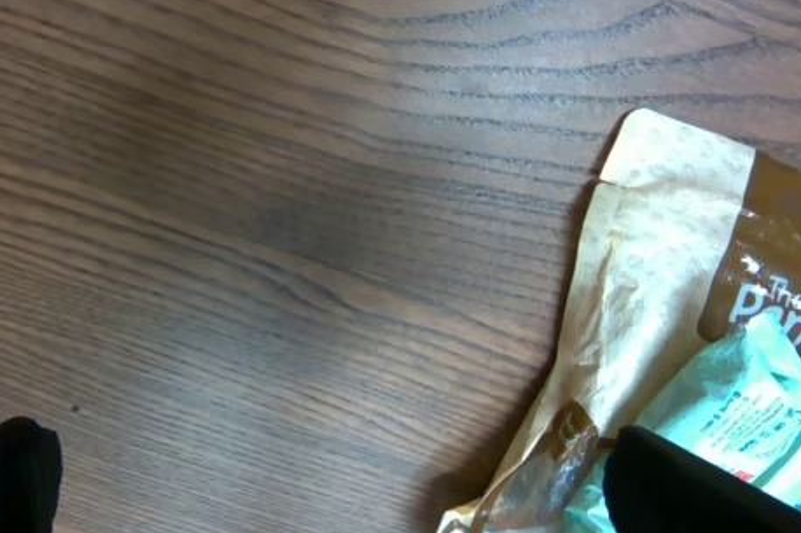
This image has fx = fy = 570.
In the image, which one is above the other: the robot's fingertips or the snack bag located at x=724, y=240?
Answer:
The snack bag located at x=724, y=240
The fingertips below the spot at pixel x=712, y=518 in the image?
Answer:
No
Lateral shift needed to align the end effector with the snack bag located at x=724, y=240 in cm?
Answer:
13.5 cm to the right
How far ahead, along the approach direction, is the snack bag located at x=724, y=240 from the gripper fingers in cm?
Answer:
Around 10.1 cm
